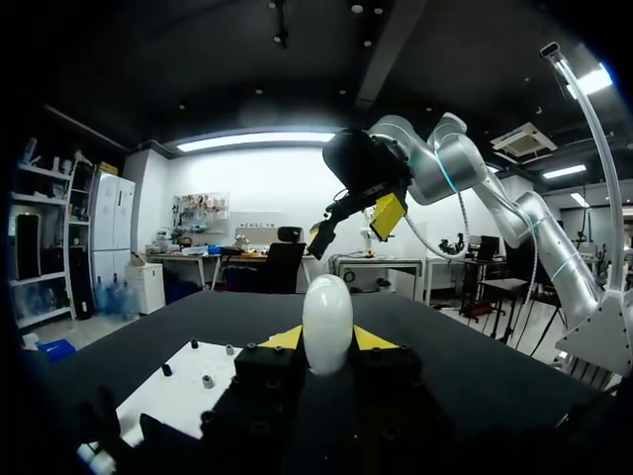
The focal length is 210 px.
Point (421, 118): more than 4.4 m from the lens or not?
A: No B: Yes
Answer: A
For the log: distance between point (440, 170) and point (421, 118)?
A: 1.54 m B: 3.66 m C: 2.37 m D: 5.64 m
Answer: B
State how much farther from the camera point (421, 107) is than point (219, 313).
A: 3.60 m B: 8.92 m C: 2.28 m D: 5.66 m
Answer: C
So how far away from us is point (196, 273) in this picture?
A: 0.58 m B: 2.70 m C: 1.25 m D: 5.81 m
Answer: B
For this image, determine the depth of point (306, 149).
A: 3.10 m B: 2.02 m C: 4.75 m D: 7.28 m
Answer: A
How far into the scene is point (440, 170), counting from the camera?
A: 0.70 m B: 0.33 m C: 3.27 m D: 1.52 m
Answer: B
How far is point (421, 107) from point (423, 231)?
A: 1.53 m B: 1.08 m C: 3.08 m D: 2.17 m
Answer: D
